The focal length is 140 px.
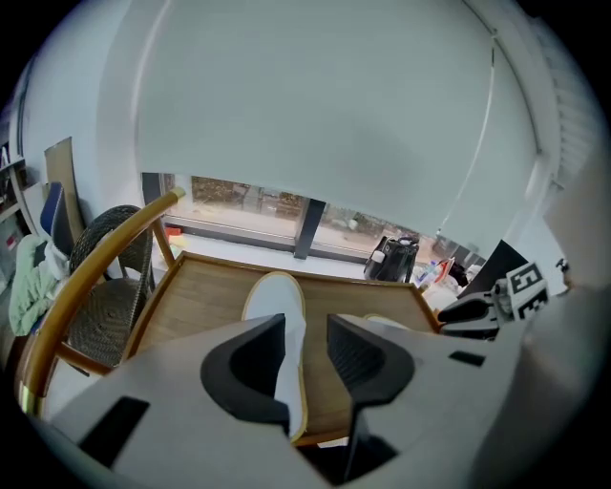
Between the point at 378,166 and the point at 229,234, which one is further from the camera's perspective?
the point at 229,234

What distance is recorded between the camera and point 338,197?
1.928 feet

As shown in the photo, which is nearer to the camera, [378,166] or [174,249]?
[378,166]

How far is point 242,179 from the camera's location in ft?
1.676

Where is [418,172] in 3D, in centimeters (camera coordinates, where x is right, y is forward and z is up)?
(53.7, 53.6, 34.1)

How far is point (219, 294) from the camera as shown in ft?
0.773

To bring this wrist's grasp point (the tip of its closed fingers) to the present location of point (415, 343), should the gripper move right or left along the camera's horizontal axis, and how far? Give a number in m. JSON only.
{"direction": "right", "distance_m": 0.050}

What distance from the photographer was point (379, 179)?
1.809 ft

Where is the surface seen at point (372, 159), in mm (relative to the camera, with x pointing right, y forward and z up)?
(275, 504, 346)

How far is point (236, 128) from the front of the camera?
40.3 centimetres

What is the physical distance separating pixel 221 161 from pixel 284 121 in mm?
276

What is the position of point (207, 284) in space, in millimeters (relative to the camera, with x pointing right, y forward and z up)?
(-186, 242, -77)

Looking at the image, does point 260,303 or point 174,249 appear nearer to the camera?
point 260,303

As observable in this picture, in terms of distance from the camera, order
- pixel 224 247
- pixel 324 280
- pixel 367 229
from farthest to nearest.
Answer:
pixel 367 229
pixel 224 247
pixel 324 280

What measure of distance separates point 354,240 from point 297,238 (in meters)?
0.514

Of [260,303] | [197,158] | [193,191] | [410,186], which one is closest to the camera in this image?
[260,303]

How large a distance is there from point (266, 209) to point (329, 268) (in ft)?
1.761

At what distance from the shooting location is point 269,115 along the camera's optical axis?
39.3cm

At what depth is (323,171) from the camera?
1.718 feet

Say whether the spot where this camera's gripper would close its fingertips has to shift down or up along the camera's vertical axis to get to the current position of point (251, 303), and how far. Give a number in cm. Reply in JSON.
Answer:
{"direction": "down", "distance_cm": 5.1}

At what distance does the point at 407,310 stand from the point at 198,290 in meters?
0.490

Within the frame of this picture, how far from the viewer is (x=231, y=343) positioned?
6.1 cm

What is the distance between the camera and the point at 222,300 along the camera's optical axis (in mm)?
231

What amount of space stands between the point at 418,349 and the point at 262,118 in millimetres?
632

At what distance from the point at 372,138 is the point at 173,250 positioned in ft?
3.370

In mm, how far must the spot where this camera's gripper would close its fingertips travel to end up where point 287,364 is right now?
134

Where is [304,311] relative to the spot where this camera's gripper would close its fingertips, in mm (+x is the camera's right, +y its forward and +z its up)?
(-9, 148, -74)
